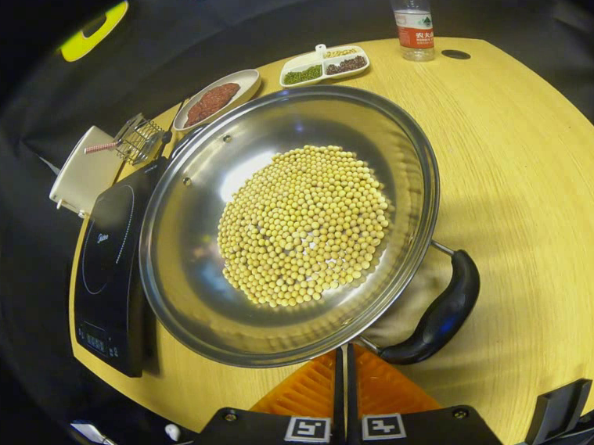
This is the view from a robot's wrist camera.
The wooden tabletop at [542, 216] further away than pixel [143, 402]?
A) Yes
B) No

B)

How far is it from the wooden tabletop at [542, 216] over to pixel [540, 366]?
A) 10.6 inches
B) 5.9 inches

B)

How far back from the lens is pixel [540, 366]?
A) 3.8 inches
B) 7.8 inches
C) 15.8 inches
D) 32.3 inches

A)

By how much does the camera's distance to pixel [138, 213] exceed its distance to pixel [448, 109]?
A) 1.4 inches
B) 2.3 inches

B)

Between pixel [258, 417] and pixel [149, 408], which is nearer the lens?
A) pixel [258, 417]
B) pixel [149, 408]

A)

